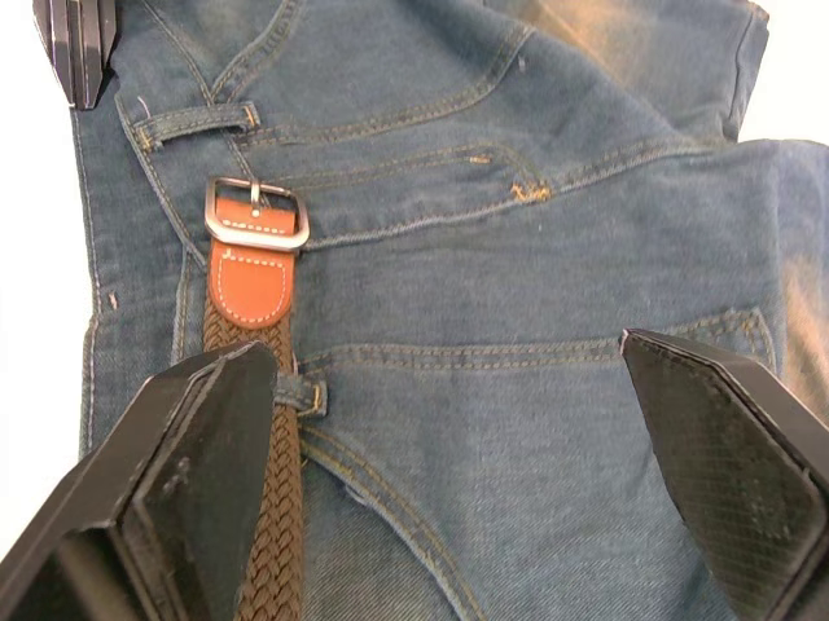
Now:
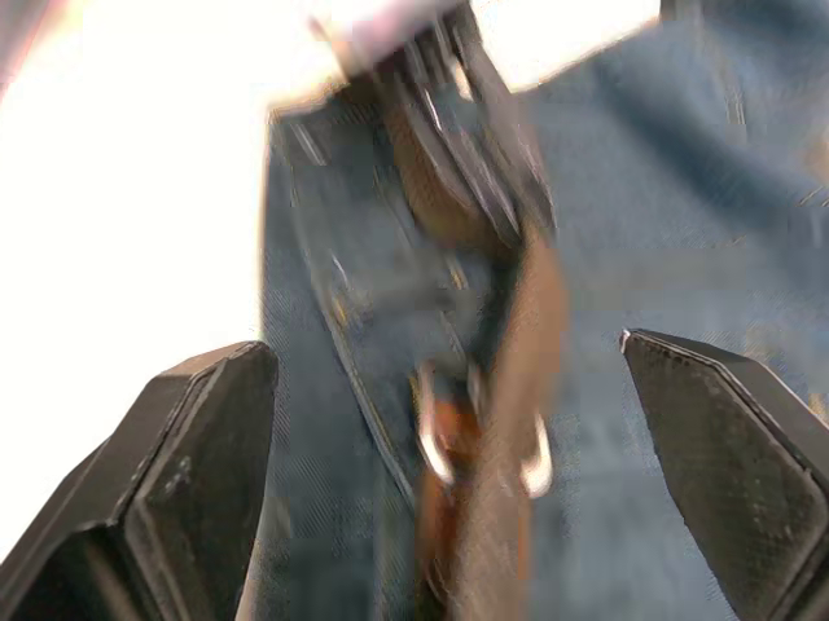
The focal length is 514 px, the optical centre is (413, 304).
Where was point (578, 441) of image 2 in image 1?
[337, 225]
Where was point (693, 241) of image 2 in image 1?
[446, 89]
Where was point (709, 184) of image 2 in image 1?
[462, 46]
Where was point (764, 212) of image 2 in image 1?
[501, 65]
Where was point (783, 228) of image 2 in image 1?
[513, 75]
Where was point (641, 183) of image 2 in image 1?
[411, 48]
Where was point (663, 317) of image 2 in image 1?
[413, 142]
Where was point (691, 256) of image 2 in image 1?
[442, 100]
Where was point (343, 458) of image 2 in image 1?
[154, 248]
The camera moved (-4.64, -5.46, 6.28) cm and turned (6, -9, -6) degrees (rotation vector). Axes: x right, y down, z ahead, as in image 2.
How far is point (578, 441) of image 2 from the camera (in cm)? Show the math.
In image 1: (337, 225)
Lens distortion: small
Without the rotation = (337, 225) rotated by (-6, 9, 6) degrees = (424, 277)
Parallax in y = 277 - 441 = -164 px
Pixels from centre = 277 - 304 = -27 px
Depth = (focal length * move down - pixels from centre * move ahead) / parallax = (514 * (-5.46) - (-27) * 6.28) / (-164) = (-2806.44 - (-169.56)) / (-164) = -2636.88 / (-164) = 16.1 cm
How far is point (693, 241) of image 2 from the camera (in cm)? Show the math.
In image 1: (446, 89)
Lens distortion: small
Without the rotation = (446, 89) rotated by (-6, 9, 6) degrees = (545, 154)
Parallax in x = 545 - 693 = -148 px
Pixels from centre = 545 - 413 = 132 px
Depth = (focal length * move right - pixels from centre * move ahead) / parallax = (514 * (-4.64) - 132 * 6.28) / (-148) = (-2384.96 - 828.96) / (-148) = -3213.92 / (-148) = 21.7 cm
